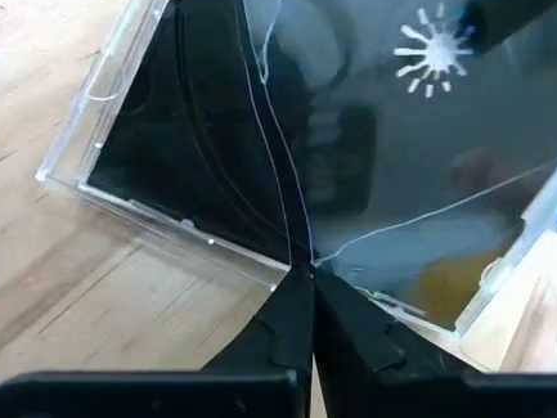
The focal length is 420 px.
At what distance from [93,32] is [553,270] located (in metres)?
0.213

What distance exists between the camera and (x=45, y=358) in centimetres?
8.9

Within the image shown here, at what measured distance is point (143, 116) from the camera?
0.368 ft

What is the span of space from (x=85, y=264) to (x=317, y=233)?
62 millimetres

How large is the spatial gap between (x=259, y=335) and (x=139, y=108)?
0.240ft

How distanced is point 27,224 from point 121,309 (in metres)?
0.029

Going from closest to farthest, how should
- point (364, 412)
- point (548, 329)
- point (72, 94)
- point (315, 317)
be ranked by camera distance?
point (364, 412) < point (315, 317) < point (72, 94) < point (548, 329)

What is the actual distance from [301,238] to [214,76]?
5.1cm

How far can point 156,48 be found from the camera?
0.367 feet

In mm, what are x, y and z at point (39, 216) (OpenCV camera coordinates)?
(-55, 2, 95)

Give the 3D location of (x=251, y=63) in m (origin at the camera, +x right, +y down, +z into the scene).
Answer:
(-0.007, -0.038, 0.111)

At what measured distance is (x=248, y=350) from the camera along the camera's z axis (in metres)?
0.063

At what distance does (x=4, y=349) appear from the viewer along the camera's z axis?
0.086 meters

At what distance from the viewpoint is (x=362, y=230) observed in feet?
0.401

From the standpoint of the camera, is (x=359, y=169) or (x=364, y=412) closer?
(x=364, y=412)

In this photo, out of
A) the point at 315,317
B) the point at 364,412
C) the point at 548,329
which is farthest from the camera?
the point at 548,329

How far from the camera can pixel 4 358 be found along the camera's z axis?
0.085 meters

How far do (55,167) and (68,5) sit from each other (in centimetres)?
4.5

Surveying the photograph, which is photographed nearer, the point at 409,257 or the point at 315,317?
the point at 315,317

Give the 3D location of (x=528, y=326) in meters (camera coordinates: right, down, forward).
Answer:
(0.106, 0.050, 0.175)

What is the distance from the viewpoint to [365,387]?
2.45 inches

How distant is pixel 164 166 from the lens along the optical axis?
113 mm

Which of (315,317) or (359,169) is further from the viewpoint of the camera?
(359,169)
